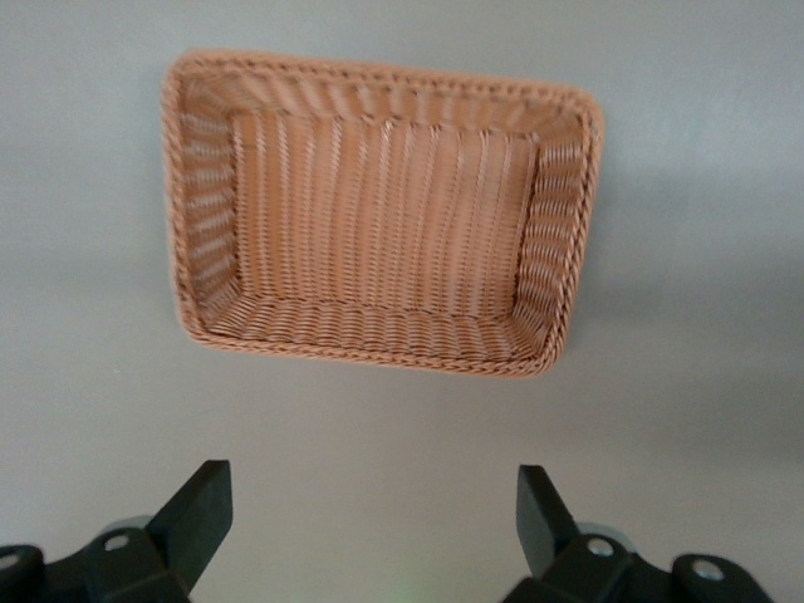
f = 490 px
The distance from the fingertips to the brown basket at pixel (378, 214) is 32.8 cm.
